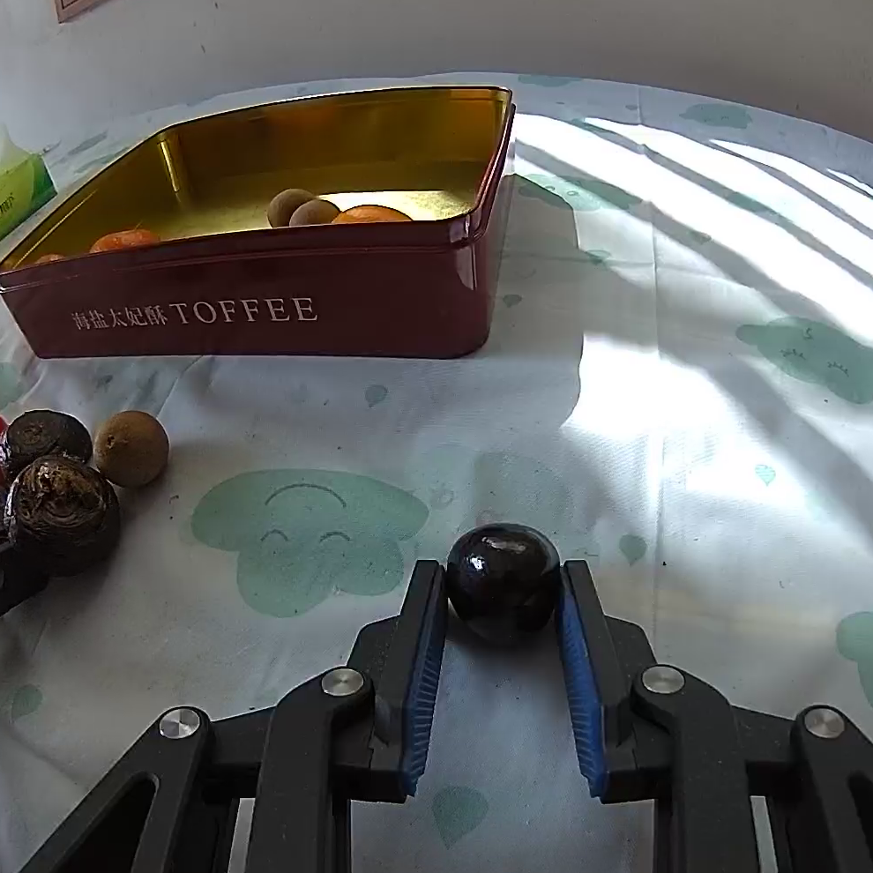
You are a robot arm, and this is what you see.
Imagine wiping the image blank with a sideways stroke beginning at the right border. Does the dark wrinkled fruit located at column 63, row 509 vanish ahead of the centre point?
no
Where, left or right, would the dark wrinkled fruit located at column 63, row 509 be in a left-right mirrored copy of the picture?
right
